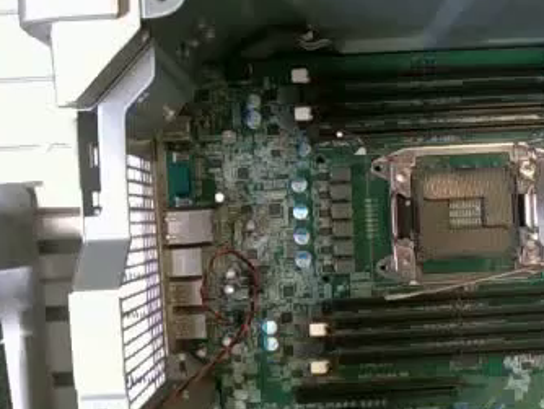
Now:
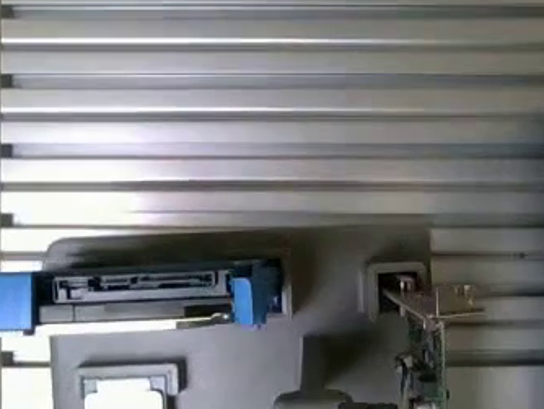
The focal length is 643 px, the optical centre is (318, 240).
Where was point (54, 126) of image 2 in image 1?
out of view
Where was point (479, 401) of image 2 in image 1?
hidden
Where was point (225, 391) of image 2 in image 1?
out of view
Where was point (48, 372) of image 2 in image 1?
out of view
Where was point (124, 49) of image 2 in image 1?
out of view
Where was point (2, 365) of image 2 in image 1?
out of view
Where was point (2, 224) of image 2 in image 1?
out of view
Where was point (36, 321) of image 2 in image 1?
out of view
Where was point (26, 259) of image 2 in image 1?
out of view
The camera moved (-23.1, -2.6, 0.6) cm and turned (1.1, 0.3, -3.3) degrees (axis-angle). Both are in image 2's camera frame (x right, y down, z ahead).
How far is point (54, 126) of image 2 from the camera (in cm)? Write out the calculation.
Same point in image 1: out of view, so can't triangulate
Depth: about 36.3 cm
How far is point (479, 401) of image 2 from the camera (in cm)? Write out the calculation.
Same point in image 1: hidden, so can't triangulate
Depth: about 36.5 cm
